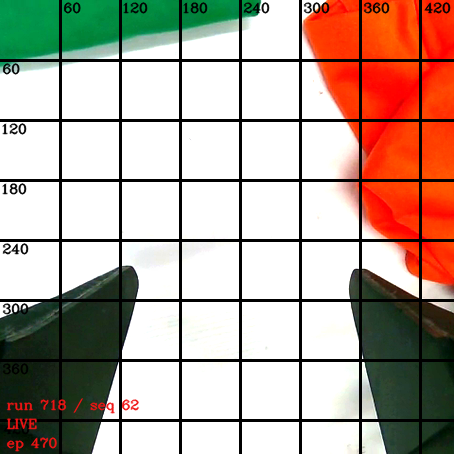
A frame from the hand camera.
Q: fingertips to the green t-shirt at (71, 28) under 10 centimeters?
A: No.
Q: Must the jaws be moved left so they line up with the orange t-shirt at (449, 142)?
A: No.
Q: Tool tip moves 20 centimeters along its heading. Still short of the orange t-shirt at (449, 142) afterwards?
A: No.
